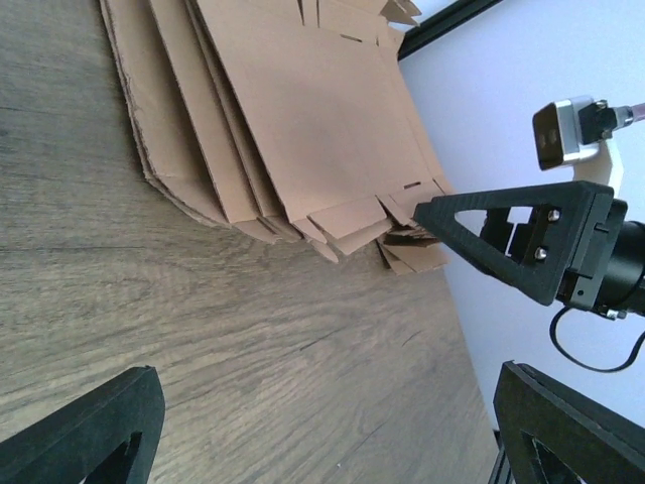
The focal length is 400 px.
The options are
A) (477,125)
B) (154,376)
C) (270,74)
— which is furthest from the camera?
(477,125)

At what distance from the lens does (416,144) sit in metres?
0.543

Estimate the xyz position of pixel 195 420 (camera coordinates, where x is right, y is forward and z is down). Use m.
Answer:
(-0.080, 0.237, 0.106)

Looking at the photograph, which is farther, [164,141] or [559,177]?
[559,177]

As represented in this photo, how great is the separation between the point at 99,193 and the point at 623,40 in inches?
28.31

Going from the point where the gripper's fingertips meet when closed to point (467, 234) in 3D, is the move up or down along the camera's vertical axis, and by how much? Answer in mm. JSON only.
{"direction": "up", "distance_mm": 41}

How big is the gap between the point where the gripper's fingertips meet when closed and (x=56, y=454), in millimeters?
55

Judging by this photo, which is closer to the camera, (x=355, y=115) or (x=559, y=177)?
(x=355, y=115)

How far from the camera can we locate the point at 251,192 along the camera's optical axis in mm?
283

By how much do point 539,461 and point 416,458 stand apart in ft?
1.336

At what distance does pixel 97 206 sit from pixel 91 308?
2.33 inches

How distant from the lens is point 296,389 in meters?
0.314

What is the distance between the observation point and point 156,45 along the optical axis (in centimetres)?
28.2

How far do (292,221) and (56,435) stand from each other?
0.222 meters

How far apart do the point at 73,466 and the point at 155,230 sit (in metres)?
0.207

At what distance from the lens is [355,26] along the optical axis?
0.490 m

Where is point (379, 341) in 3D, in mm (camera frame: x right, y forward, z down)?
(59, 440, 107)

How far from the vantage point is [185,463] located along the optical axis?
225 mm

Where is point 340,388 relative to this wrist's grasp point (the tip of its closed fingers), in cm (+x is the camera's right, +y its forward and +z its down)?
(1.2, 26.5, 9.6)

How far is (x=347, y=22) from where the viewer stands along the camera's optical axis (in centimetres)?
47.4

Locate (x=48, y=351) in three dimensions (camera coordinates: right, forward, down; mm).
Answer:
(-133, 187, 51)

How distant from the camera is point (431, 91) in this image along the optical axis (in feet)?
2.390

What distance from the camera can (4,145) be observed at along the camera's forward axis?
0.646ft

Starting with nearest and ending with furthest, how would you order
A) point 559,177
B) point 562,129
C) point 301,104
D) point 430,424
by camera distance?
point 562,129, point 301,104, point 430,424, point 559,177

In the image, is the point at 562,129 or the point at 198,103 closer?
the point at 562,129

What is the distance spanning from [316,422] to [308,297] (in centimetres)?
10.5

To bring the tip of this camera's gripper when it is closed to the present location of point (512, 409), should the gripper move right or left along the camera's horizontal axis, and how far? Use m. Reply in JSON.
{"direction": "right", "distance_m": 0.040}
